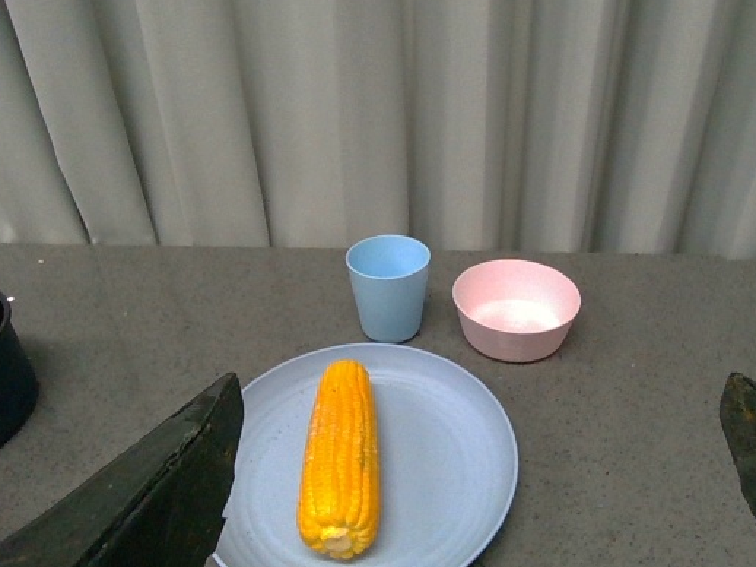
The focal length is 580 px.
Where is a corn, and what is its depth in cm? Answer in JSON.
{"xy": [339, 494], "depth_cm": 35.2}
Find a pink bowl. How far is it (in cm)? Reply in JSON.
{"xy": [517, 304], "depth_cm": 59.5}
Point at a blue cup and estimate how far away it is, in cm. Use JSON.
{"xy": [387, 265], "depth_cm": 56.9}
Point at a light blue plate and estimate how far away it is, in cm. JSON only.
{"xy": [448, 461], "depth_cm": 42.7}
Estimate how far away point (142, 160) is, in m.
0.683
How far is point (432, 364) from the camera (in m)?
0.490
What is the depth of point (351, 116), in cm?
61.8
